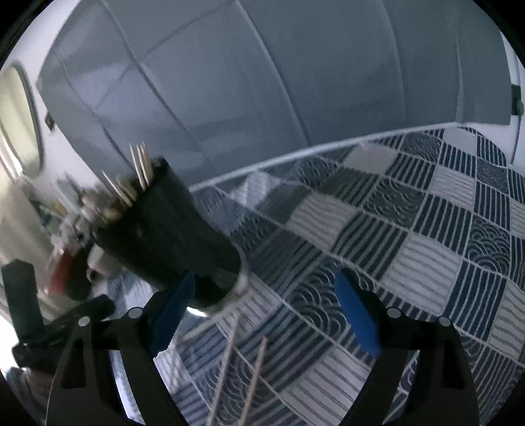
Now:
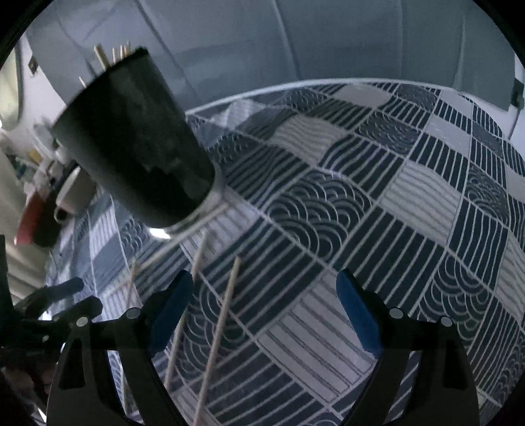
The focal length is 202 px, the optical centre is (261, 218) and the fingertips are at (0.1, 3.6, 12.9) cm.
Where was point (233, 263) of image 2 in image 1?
[261, 341]
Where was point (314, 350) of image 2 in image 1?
[325, 404]
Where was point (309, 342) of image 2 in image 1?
[321, 398]
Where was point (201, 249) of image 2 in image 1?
[235, 328]
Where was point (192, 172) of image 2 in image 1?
[220, 268]
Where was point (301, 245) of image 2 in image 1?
[315, 327]
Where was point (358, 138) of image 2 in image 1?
[367, 216]
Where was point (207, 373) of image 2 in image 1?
[241, 419]
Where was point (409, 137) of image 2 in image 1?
[414, 204]
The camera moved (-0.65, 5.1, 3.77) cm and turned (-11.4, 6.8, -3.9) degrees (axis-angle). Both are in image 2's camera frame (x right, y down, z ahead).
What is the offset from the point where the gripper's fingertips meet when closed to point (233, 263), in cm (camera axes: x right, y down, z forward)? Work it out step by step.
Match in image 1: (261, 341)
Lens distortion: too large to triangulate
Estimated depth ≈ 16.4 cm
Right of the camera = (x - centre x) * depth / focal length = (233 - 261) * 16.4 / 202 = -2.3 cm
Down from the camera = (y - centre y) * depth / focal length = (263 - 218) * 16.4 / 202 = 3.7 cm
Offset = (right, down, depth) - fingertips = (-2.3, 3.7, 16.4) - (0.1, 3.6, 12.9) = (-2.4, 0.1, 3.5) cm
If I closed now, would that point be between the fingertips? no
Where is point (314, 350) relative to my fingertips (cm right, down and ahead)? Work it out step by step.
Match in image 1: (325, 404)
Lens distortion: too large to triangulate
Estimated depth ≈ 11.1 cm
Right of the camera ≈ 3.6 cm
Down from the camera ≈ 8.9 cm
Offset = (right, down, depth) - fingertips = (3.6, 8.9, 11.1) - (0.1, 3.6, 12.9) = (3.5, 5.3, -1.8) cm
If I closed now, would that point be between the fingertips? no
